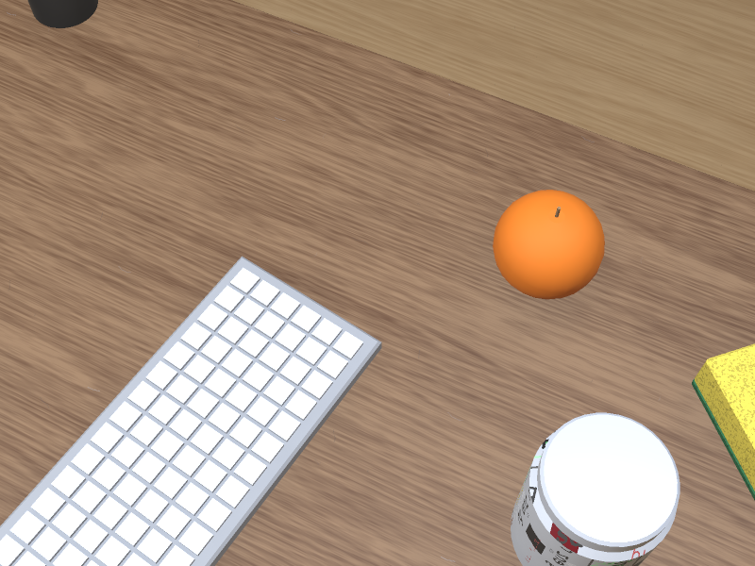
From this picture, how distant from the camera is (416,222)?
0.784 metres

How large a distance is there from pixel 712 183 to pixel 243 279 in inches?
15.36

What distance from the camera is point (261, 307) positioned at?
0.728m

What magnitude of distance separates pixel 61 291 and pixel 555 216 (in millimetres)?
375

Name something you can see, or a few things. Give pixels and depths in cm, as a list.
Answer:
- jar [595,495]: 55.2 cm

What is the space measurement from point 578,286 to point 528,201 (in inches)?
2.80

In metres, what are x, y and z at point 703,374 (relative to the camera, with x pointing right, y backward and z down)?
(0.230, -0.691, 0.065)

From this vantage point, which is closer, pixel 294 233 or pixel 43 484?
pixel 43 484

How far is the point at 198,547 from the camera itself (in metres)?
0.635

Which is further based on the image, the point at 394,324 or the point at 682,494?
the point at 394,324

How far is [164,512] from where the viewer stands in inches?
25.57

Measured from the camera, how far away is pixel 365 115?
0.839 metres

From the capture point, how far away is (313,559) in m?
0.648

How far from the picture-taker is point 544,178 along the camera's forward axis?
807mm

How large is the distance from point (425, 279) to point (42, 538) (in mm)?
328

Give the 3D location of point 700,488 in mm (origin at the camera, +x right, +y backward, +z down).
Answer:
(222, -675, 141)

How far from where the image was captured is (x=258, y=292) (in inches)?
28.78

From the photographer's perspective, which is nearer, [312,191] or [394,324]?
[394,324]
